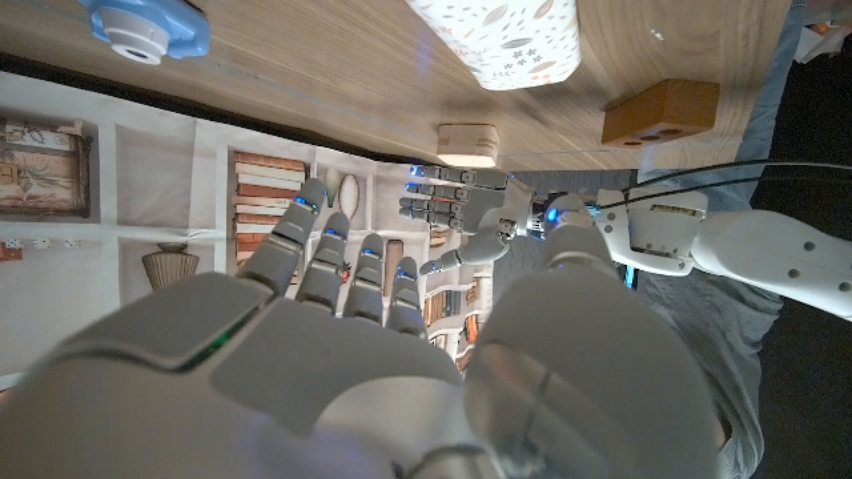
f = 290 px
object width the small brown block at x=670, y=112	2.1 inches
